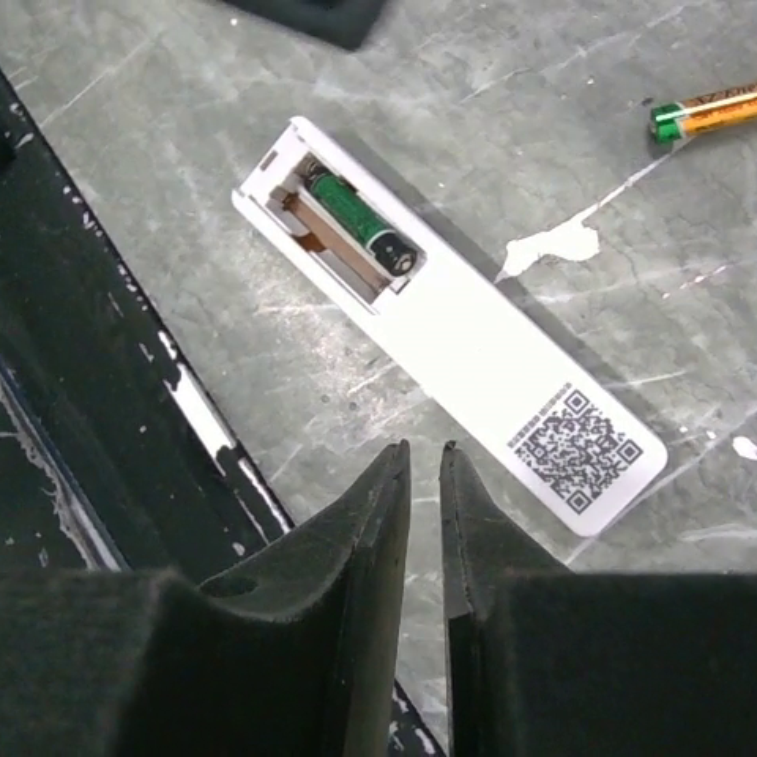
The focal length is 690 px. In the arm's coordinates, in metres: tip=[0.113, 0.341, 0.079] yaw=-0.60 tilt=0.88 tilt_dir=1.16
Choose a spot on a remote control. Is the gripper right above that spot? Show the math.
Remote control: pixel (478, 355)
Spot straight below the gripper: (482, 433)
Gap right in the image ~ 0.003 m
Gap up in the image ~ 0.024 m
Image right, in the arm's axes = (cos(yaw), sin(yaw)) = (cos(-0.60), sin(-0.60)) = (0.825, -0.565)
Image up, in the arm's axes = (-sin(yaw), cos(yaw)) = (0.565, 0.825)
Move = gap right * image right + gap up * image up = 0.003 * (0.825, -0.565) + 0.024 * (0.565, 0.825) = (0.016, 0.018) m
New position = tip + move = (0.113, 0.341) + (0.016, 0.018) = (0.129, 0.359) m
Distance to move = sqrt(0.016**2 + 0.018**2) = 0.024 m
Lined up (within 0.02 m)? 0.024 >= 0.02, so no
